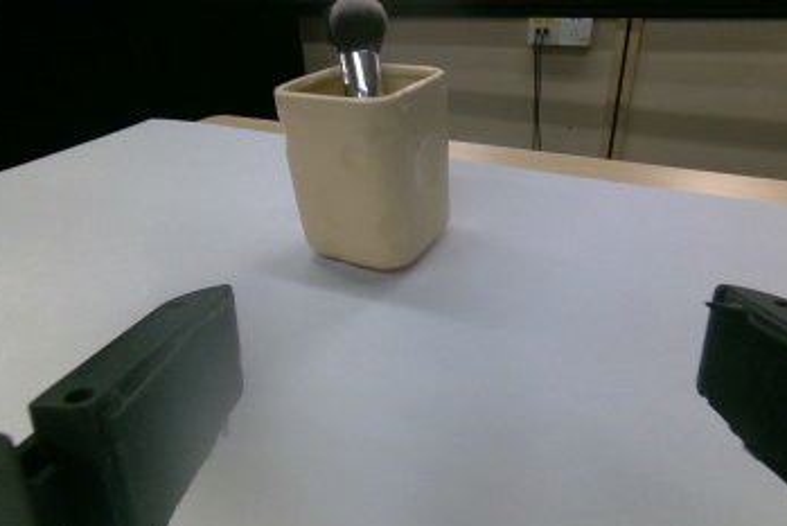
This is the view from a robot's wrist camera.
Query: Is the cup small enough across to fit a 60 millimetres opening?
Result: No.
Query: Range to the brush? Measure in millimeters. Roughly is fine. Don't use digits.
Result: Three hundred two millimetres.
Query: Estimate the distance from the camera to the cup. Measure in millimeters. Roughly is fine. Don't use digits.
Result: Two hundred sixty-three millimetres.
